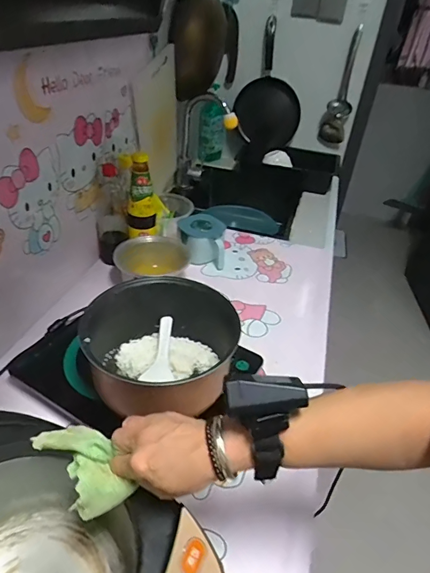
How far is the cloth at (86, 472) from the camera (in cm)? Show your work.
Edges: (48, 431), (99, 516)
Physical size: about 9.9 cm
Apparent size = sqrt((99 - 48)^2 + (516 - 431)^2) = 99 px
Focal length: about 400 px
Depth = focal length * physical size / apparent size = 400 * 9.9 / 99 = 40.0 cm
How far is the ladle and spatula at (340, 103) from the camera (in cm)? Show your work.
Edges: (361, 24), (328, 146)
Physical size: about 41.7 cm
Apparent size = sqrt((361 - 328)^2 + (146 - 24)^2) = 126 px
Depth = focal length * physical size / apparent size = 400 * 41.7 / 126 = 132.4 cm
